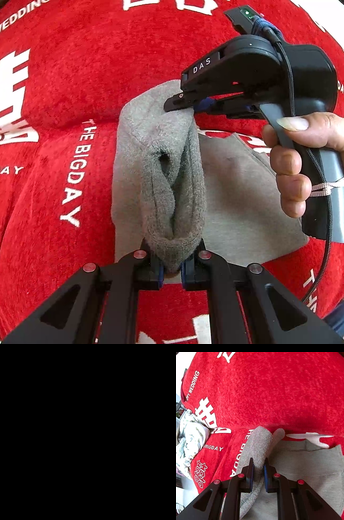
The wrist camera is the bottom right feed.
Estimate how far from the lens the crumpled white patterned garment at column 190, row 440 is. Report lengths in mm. 478
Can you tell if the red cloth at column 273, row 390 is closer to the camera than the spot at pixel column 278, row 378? No
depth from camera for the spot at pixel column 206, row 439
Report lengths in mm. 512
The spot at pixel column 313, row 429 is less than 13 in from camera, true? Yes
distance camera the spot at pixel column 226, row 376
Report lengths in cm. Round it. 18
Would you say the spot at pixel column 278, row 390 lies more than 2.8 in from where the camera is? Yes
